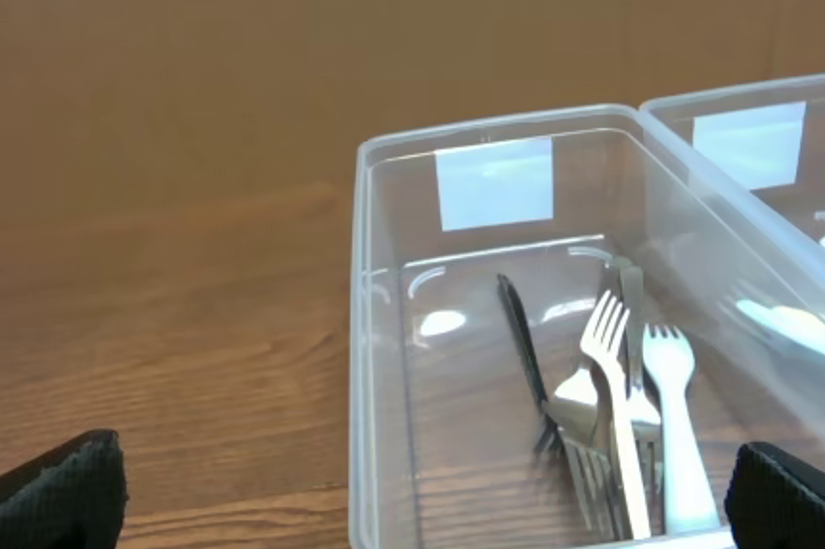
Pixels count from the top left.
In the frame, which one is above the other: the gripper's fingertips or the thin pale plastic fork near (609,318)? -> the thin pale plastic fork near (609,318)
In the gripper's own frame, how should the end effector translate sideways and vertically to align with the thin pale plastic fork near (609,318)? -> 103 mm to the right, then 126 mm down
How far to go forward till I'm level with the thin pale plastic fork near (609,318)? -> 234 mm
